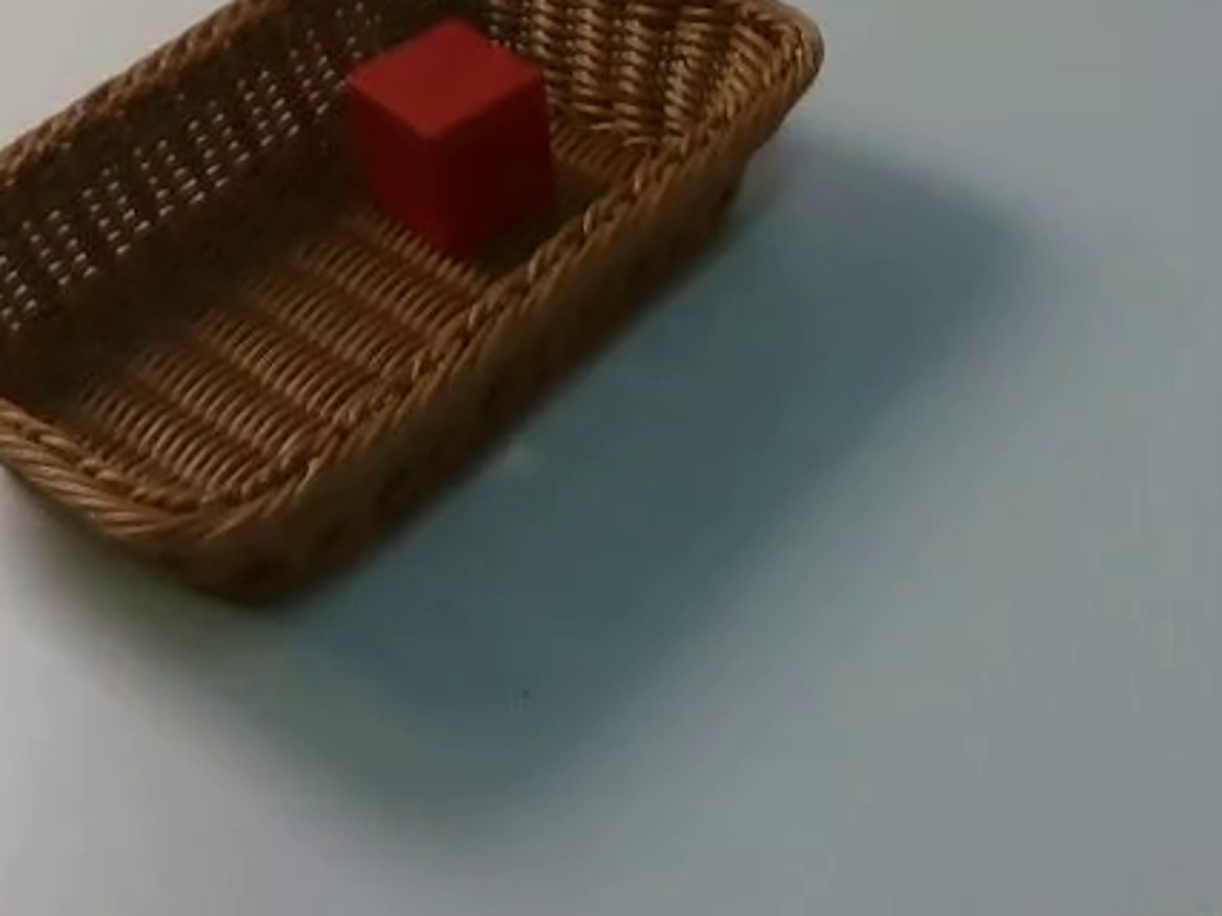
Which side should I shove the basket at (x=67, y=459) from, left or right, so it slides out of the frame across the closer side edge?
Answer:
right
Should the robot plan a wider path for the basket at (x=67, y=459) than for the cube at (x=453, y=130)?
Answer:
yes
To centre the basket at (x=67, y=459) by extending the frame, which side should I extend, left or right?
Answer:
left
